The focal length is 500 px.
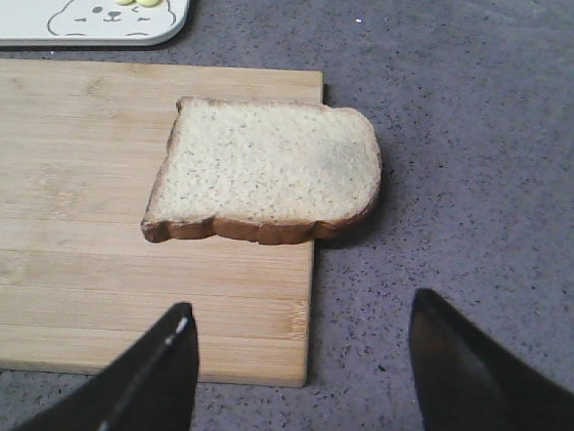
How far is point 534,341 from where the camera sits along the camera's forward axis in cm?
27.7

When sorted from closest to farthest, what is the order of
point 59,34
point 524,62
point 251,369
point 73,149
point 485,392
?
point 485,392 < point 251,369 < point 73,149 < point 524,62 < point 59,34

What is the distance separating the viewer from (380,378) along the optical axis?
0.27m

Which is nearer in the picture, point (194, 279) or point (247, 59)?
point (194, 279)

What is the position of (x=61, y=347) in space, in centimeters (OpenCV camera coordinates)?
(-11.6, 6.8, 26.8)

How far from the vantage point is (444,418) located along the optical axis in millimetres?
93

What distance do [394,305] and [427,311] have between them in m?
0.20

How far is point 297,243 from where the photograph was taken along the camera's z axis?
0.30 m

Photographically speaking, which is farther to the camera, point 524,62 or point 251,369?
point 524,62

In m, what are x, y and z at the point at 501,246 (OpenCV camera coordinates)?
(0.134, 0.019, 0.313)

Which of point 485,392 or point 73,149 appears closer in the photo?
point 485,392

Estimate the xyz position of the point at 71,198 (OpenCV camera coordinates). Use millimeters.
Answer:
(-137, -11, 325)

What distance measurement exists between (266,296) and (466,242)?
0.430 ft

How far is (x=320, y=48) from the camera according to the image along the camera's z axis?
1.426ft

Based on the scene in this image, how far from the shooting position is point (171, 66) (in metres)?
0.40

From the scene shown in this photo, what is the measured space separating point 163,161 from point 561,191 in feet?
0.88

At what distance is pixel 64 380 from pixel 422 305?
0.767ft

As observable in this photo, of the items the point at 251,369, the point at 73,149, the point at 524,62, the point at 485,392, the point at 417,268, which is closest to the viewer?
the point at 485,392

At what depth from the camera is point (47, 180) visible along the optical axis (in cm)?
33.4

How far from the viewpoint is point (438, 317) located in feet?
0.32

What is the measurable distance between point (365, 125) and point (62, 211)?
0.657 ft

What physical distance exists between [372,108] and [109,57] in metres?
0.23

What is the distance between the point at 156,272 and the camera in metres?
0.29
